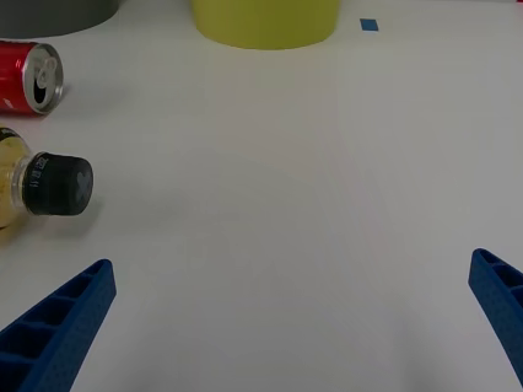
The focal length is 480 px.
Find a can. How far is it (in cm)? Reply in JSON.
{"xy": [25, 76], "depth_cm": 33.7}
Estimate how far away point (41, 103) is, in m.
0.36
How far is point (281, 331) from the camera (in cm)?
21.9
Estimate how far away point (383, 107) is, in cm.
39.6
